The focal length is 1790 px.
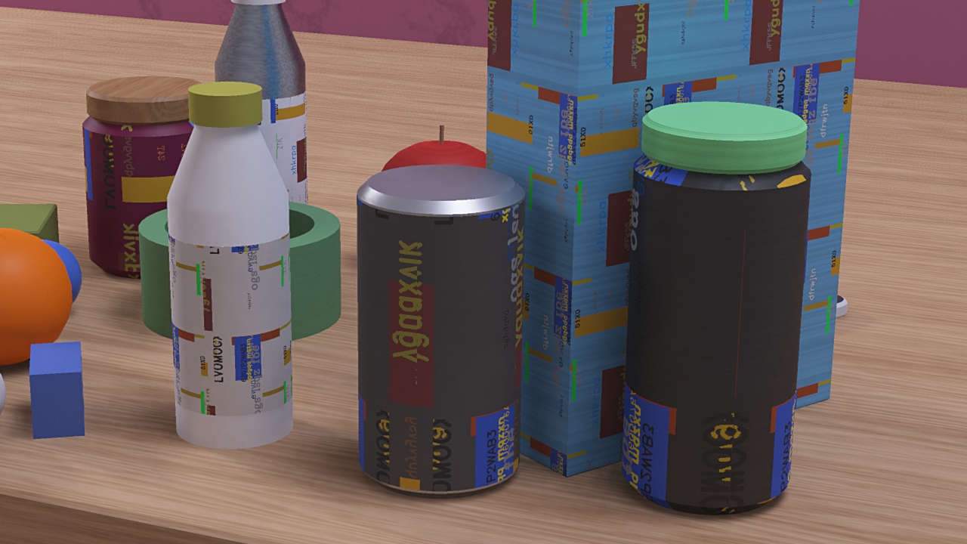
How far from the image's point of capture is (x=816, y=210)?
78.0cm

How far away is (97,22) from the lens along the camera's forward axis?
180.2 centimetres

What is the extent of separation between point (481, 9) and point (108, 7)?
0.416 m

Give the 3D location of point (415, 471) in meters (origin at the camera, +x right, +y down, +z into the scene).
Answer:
(-0.027, 0.079, 0.701)

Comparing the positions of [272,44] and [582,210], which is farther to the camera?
[272,44]

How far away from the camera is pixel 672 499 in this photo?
693 millimetres

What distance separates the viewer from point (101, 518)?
27.37 inches

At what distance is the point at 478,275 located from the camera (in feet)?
2.231

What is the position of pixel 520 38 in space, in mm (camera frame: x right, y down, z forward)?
(15, -92, 704)

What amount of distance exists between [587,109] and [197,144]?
0.163m

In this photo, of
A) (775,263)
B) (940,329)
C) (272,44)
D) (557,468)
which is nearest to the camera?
(775,263)

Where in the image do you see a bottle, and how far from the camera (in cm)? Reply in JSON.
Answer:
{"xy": [230, 276], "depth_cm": 73.1}

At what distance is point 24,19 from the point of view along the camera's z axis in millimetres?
1814

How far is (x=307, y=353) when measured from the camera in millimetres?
869

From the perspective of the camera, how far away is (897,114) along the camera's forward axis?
4.673ft

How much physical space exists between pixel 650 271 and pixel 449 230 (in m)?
0.078

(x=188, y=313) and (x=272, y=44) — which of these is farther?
(x=272, y=44)

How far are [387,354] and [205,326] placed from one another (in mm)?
90
